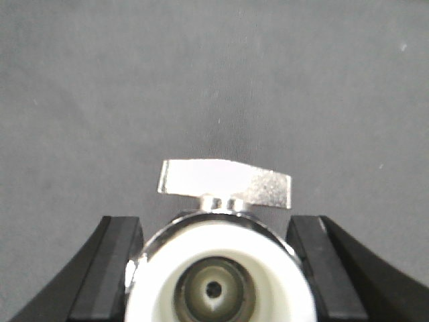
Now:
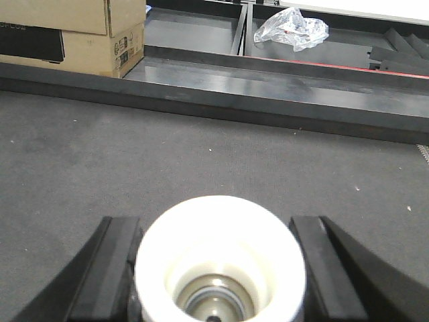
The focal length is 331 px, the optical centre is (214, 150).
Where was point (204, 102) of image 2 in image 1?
out of view
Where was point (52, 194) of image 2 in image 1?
[56, 44]
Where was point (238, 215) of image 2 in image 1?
moved
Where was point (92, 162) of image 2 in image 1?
[95, 8]
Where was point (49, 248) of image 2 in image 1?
[60, 100]
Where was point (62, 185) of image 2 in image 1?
[65, 34]
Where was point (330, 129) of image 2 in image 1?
out of view
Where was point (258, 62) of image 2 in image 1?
out of view
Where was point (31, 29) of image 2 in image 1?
out of view
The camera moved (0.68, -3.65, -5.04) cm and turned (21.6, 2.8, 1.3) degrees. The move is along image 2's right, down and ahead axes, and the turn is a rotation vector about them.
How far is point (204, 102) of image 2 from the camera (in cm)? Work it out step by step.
In image 1: out of view, so can't triangulate
Depth ≈ 80.1 cm
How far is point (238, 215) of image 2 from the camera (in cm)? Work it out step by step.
In image 1: it moved, so can't triangulate
Depth ≈ 11.8 cm
